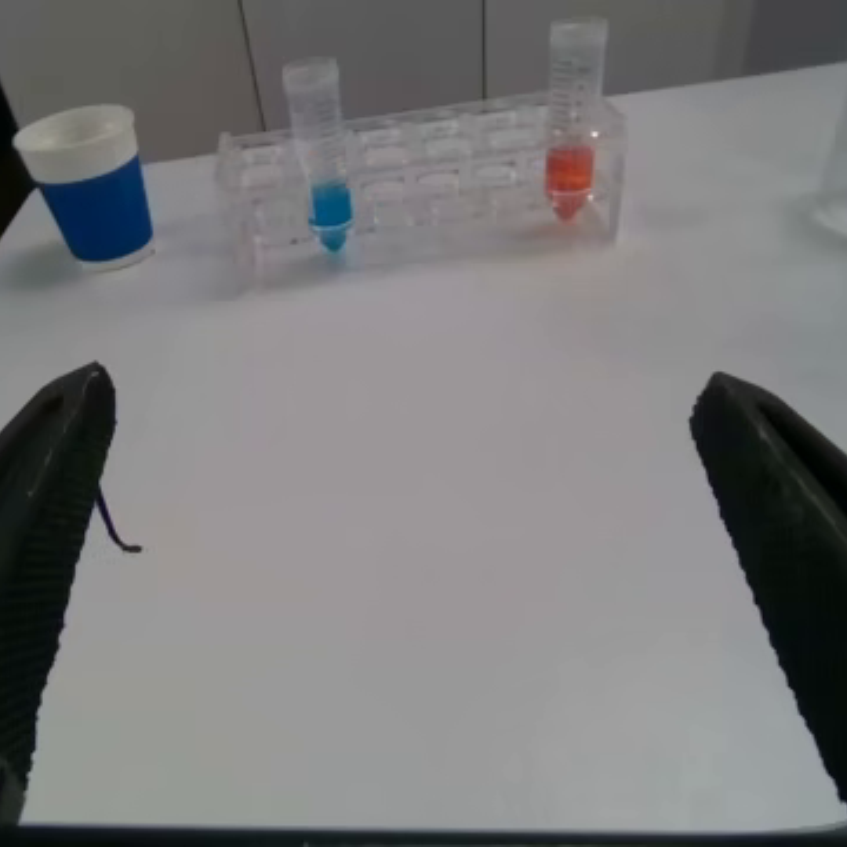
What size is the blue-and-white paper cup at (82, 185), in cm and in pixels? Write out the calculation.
Actual size ≈ 10.5 cm
Edges: (70, 111), (97, 269)
Size in the image = √((97 − 70)² + (269 − 111)²) = 160 px
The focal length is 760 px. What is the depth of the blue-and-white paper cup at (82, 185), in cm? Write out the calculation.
Depth = focal length × actual size ÷ size in the image = 760 × 10.5 ÷ 160 = 49.9 cm
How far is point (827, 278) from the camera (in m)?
0.408
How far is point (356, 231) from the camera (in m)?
0.467
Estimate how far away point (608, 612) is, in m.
0.277
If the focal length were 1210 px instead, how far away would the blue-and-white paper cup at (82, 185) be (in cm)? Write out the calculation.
Depth = focal length × actual size ÷ size in the image = 1210 × 10.5 ÷ 160 = 79.4 cm
